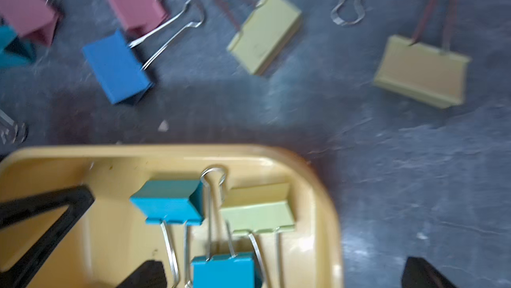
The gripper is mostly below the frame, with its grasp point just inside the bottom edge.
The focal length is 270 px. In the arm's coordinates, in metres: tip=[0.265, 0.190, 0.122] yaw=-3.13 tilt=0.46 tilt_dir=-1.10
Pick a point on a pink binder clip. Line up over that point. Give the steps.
Pink binder clip: pixel (28, 11)
Spot straight below the gripper: (312, 187)
Gap right in the picture ≈ -0.244 m
Gap up in the picture ≈ 0.133 m
Picture right, in the arm's axes = (cos(yaw), sin(yaw)) = (cos(-3.13), sin(-3.13)) = (-1.000, -0.012)
Picture up, in the arm's axes = (-sin(yaw), cos(yaw)) = (0.012, -1.000)
Move = gap right * picture right + gap up * picture up = -0.244 * (-1.000, -0.012) + 0.133 * (0.012, -1.000) = (0.246, -0.130) m
New position = tip + move = (0.265, 0.190) + (0.246, -0.130) = (0.511, 0.060) m
Distance to move = sqrt(0.246^2 + (-0.130)^2) = 0.278 m
Lined up before the move (within 0.02 m)? 0.278 >= 0.02, so no
